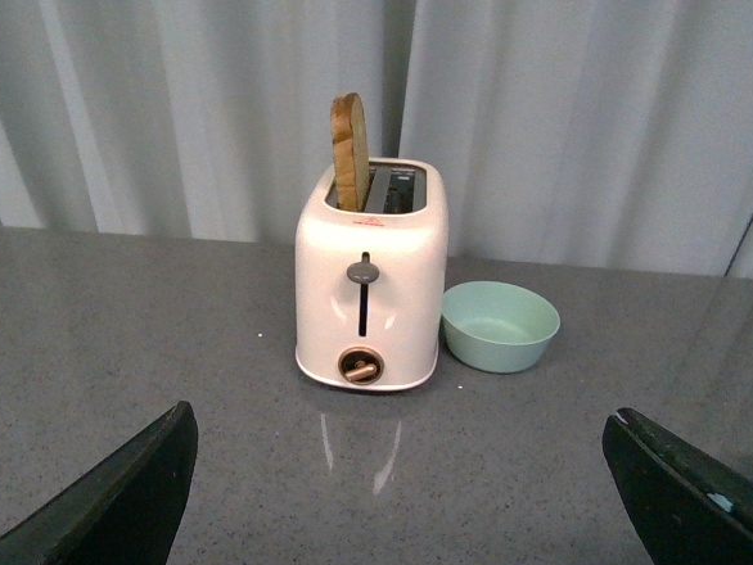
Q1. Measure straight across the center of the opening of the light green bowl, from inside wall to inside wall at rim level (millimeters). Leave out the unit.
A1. 122

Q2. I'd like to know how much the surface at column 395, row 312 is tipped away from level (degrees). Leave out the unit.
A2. 90

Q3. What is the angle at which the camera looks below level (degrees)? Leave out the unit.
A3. 27

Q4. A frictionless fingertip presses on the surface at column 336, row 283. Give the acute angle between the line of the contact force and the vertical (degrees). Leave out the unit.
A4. 90

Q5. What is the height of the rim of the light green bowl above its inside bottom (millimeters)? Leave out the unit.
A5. 43

